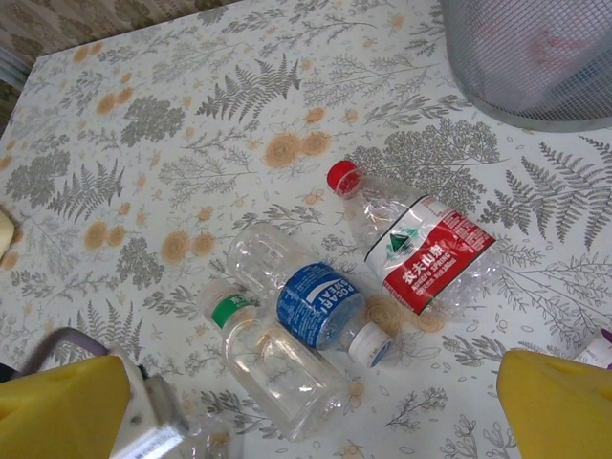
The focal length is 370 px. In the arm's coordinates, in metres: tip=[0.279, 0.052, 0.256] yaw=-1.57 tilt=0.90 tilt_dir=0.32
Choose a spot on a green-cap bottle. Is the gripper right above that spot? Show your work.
Green-cap bottle: at (268, 358)
Spot straight below the gripper: (424, 380)
Error right in the picture ≈ -0.112 m
Error up in the picture ≈ 0.019 m
Picture right, in the arm's axes = (cos(yaw), sin(yaw)) = (cos(-1.57), sin(-1.57)) = (0.001, -1.000)
Picture up, in the arm's axes = (-sin(yaw), cos(yaw)) = (1.000, 0.001)
Move = error right × picture right + error up × picture up = -0.112 × (0.001, -1.000) + 0.019 × (1.000, 0.001) = (0.019, 0.112) m
New position = tip + move = (0.279, 0.052) + (0.019, 0.112) = (0.298, 0.164) m
Distance to move = √(0.019² + 0.112²) = 0.114 m
Lined up (within 0.02 m)? 0.114 ≥ 0.02, so no
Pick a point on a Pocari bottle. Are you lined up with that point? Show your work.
Pocari bottle: at (311, 299)
Spot straight below the gripper: (424, 380)
Error right in the picture ≈ -0.071 m
Error up in the picture ≈ 0.060 m
Picture right, in the arm's axes = (cos(yaw), sin(yaw)) = (cos(-1.57), sin(-1.57)) = (0.001, -1.000)
Picture up, in the arm's axes = (-sin(yaw), cos(yaw)) = (1.000, 0.001)
Move = error right × picture right + error up × picture up = -0.071 × (0.001, -1.000) + 0.060 × (1.000, 0.001) = (0.060, 0.071) m
New position = tip + move = (0.279, 0.052) + (0.060, 0.071) = (0.339, 0.123) m
Distance to move = √(0.060² + 0.071²) = 0.093 m
Lined up (within 0.02 m)? 0.093 ≥ 0.02, so no
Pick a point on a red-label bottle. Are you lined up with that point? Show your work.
Red-label bottle: at (430, 252)
Spot straight below the gripper: (424, 380)
Error right in the picture ≈ 0.022 m
Error up in the picture ≈ 0.094 m
Picture right, in the arm's axes = (cos(yaw), sin(yaw)) = (cos(-1.57), sin(-1.57)) = (0.001, -1.000)
Picture up, in the arm's axes = (-sin(yaw), cos(yaw)) = (1.000, 0.001)
Move = error right × picture right + error up × picture up = 0.022 × (0.001, -1.000) + 0.094 × (1.000, 0.001) = (0.094, -0.022) m
New position = tip + move = (0.279, 0.052) + (0.094, -0.022) = (0.373, 0.030) m
Distance to move = √(0.094² + (-0.022)²) = 0.097 m
Lined up (within 0.02 m)? 0.097 ≥ 0.02, so no
